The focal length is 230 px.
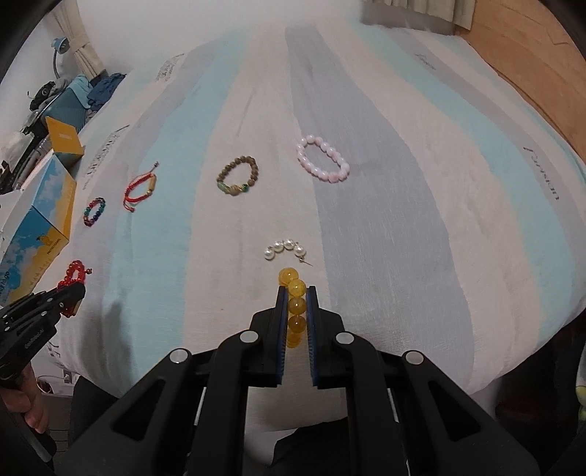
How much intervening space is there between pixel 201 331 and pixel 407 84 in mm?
633

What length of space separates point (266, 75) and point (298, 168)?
1.304ft

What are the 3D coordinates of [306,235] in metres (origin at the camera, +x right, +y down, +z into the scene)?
(0.007, -0.003, 0.235)

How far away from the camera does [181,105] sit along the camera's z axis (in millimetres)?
446

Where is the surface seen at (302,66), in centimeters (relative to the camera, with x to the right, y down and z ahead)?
(1.0, -47.1, 48.8)

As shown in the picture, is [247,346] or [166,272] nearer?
[247,346]

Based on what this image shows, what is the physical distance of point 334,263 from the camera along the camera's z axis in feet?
0.720

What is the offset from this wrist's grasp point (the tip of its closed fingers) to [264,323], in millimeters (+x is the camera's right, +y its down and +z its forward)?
(-15, -2, -44)

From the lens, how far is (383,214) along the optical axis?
23.9cm

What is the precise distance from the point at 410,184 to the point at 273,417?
0.301 m

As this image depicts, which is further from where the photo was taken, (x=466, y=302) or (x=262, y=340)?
(x=466, y=302)

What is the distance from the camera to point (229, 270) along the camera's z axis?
224 millimetres

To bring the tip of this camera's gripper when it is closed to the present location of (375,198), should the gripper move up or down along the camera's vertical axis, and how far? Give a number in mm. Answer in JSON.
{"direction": "up", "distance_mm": 83}

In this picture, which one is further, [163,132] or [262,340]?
[163,132]

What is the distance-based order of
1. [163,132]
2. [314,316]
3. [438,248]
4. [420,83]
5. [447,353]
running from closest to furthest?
1. [314,316]
2. [447,353]
3. [438,248]
4. [163,132]
5. [420,83]

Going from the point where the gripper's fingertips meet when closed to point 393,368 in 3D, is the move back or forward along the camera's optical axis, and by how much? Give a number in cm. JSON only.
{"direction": "back", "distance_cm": 6.8}

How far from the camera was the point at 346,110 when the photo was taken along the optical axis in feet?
1.133

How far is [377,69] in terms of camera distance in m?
0.461

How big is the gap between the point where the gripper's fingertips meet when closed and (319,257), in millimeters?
98

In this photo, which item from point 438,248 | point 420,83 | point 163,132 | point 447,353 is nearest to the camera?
point 447,353

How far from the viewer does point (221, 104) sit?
40.9 cm

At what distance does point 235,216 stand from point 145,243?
131 mm

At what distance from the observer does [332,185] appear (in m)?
0.262

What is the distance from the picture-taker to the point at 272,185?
0.267m

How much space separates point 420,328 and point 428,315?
0.016 metres

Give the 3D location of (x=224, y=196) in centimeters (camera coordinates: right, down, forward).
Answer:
(-9.2, -5.2, 26.6)

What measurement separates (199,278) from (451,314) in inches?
10.52
